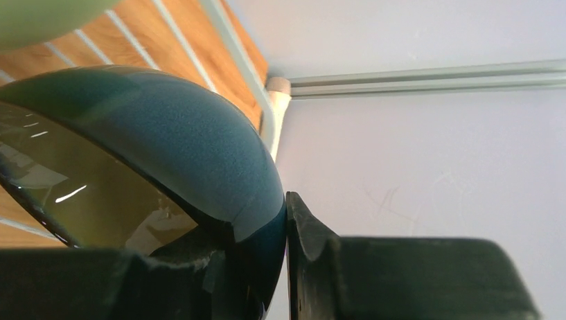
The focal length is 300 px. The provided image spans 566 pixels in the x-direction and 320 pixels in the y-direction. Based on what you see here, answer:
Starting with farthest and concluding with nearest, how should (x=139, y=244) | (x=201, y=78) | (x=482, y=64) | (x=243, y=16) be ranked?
(x=482, y=64), (x=243, y=16), (x=201, y=78), (x=139, y=244)

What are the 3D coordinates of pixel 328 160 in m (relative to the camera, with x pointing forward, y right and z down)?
(0.514, 0.079, 0.001)

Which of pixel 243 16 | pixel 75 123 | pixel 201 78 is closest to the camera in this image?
pixel 75 123

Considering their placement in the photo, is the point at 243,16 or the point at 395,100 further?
the point at 395,100

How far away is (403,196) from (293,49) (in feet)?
0.932

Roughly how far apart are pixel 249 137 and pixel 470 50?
1.461 feet

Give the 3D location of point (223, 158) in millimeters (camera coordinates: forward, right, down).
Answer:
(87, -18, 0)

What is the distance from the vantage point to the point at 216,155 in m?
0.086

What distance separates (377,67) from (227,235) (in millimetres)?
466

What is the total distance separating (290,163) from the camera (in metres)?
0.537

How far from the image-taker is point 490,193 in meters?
0.421

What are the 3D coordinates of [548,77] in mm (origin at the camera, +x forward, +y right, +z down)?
(427, 384, -120)

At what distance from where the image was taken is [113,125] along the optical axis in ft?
0.253

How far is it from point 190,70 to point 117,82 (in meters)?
0.239

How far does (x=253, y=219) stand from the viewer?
0.299 feet

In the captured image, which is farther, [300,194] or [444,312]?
[300,194]

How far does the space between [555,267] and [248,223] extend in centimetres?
47.2

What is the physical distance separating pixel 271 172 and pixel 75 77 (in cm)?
7.0

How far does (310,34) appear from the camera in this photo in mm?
426

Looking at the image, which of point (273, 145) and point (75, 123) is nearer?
point (75, 123)

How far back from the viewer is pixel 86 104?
0.082 m

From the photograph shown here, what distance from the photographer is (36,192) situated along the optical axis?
5.58 inches

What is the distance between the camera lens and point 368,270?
32 millimetres
